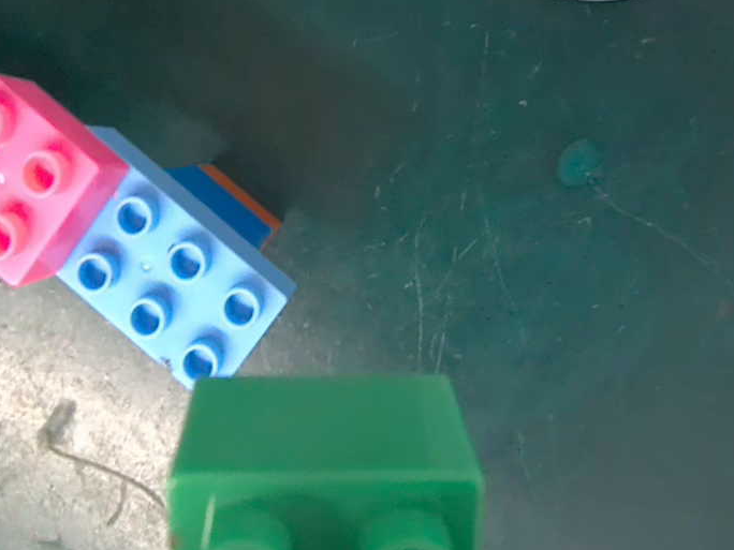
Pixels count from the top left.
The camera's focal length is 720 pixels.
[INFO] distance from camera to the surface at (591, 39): 0.24 m.
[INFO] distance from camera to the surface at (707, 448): 0.26 m.
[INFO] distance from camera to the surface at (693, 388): 0.26 m.
